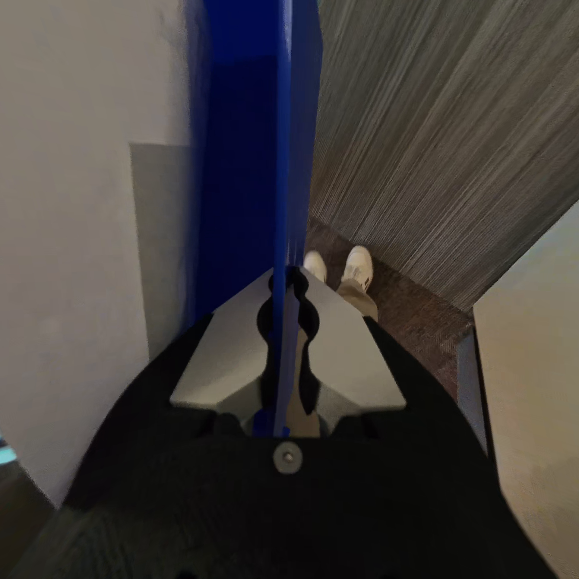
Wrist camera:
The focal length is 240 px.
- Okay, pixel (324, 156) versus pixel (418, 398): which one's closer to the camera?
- The closer one is pixel (418, 398).
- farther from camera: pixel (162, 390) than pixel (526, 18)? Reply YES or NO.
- NO
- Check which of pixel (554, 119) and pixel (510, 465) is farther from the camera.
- pixel (554, 119)
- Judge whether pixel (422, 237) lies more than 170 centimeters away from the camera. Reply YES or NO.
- NO
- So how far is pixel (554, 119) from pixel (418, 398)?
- Straight line: 90.1 centimeters.
